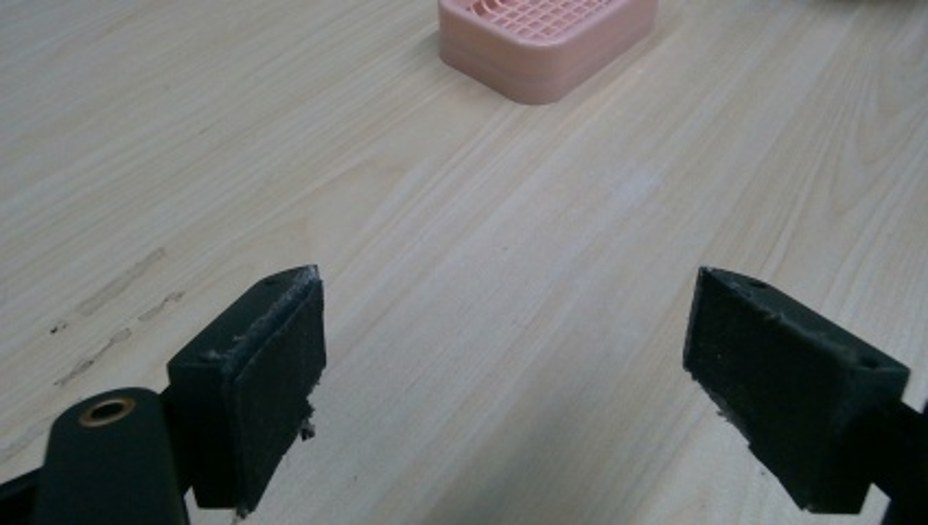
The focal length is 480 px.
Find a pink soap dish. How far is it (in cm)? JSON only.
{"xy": [530, 47], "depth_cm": 23.5}
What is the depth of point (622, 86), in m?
0.266
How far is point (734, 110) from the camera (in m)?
0.253
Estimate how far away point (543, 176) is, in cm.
23.1
